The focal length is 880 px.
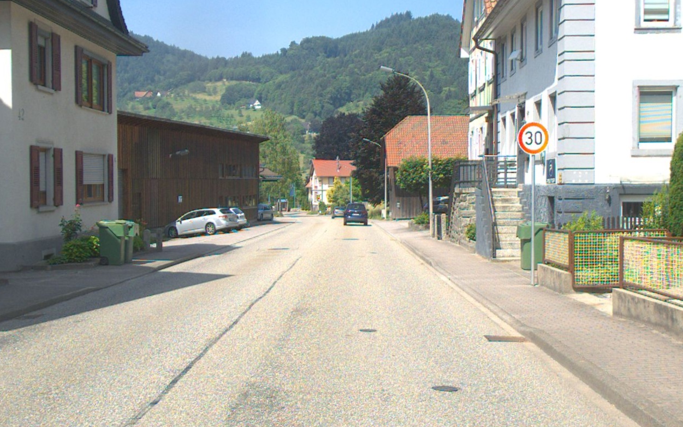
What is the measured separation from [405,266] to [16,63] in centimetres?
1069

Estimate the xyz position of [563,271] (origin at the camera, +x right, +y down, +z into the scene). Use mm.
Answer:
(3768, 938, 14954)

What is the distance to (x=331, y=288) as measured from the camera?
1646cm

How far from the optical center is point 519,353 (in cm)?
952

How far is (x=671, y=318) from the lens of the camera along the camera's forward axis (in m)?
9.59

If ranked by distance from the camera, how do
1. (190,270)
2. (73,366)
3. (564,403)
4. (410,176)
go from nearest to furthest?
(564,403) → (73,366) → (190,270) → (410,176)

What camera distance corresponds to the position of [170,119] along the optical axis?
55179 mm

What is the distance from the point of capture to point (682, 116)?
65.4 feet

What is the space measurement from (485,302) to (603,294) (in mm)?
1923

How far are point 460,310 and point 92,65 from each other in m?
18.1

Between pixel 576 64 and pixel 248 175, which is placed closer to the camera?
pixel 576 64

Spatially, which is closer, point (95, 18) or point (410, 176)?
point (95, 18)

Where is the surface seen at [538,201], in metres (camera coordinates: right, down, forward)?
(5.26, -0.30, 23.55)

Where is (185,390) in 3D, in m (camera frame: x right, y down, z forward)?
(-1.27, 1.37, 7.20)

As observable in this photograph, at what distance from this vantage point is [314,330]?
36.0 feet

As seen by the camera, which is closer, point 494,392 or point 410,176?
point 494,392

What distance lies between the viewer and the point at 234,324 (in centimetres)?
1133

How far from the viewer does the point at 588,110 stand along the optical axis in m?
20.3

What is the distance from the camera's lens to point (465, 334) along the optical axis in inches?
422

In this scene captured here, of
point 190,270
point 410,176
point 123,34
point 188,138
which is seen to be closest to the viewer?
point 190,270

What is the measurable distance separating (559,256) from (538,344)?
19.2 ft

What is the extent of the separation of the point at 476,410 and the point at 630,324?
165 inches

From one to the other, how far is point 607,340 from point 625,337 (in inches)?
10.9
